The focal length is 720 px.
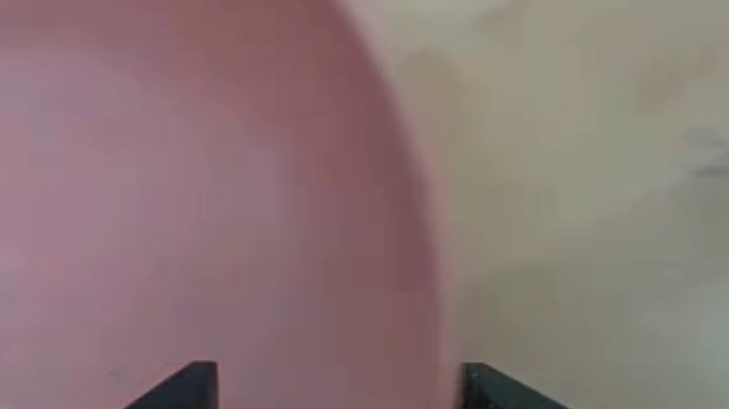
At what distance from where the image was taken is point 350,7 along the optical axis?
0.14 metres

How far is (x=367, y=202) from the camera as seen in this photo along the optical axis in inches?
5.30

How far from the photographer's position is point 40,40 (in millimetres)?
151

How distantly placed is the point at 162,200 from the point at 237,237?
0.02 meters

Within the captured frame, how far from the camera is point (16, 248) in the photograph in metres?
0.14

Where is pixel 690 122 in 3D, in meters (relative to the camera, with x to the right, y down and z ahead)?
(0.059, -0.014, 0.140)

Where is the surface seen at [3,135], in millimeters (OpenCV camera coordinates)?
(-78, -15, 147)

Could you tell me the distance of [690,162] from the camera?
0.14 metres

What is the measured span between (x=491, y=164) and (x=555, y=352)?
0.04 m

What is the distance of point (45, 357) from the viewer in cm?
13.5

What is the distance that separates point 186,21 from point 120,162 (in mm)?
32

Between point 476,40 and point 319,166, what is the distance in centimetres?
4.0

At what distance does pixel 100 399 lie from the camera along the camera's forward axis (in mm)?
132

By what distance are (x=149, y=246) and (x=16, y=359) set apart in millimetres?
36

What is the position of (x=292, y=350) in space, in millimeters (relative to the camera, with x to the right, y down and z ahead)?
(-13, 27, 130)

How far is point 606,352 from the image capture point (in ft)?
0.43

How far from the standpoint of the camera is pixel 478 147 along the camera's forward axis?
14.1cm

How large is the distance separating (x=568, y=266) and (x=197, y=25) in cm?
8.6
